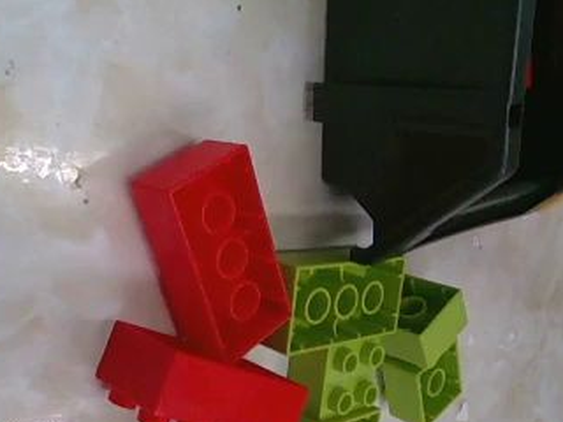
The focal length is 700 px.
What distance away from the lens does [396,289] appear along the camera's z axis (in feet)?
0.916

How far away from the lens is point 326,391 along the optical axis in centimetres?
26.5

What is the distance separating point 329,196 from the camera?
0.275 m

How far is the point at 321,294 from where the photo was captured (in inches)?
9.84

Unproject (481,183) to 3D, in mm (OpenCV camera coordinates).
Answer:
(59, -8, 213)

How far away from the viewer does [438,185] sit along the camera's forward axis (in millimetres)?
226

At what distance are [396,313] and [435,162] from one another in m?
0.080

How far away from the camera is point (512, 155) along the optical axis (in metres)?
0.209

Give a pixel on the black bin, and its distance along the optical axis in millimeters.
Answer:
(460, 11), 212 millimeters

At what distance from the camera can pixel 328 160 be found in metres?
0.264

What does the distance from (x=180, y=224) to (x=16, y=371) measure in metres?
0.063

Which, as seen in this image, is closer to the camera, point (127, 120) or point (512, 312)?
point (127, 120)

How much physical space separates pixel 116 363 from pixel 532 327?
11.91 inches

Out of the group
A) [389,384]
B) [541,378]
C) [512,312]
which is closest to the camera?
[389,384]

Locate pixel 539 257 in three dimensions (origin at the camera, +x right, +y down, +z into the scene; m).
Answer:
(0.151, 0.028, 0.422)

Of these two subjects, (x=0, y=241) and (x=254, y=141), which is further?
(x=254, y=141)

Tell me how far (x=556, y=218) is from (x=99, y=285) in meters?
0.313

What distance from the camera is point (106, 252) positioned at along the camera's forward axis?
20.5 cm
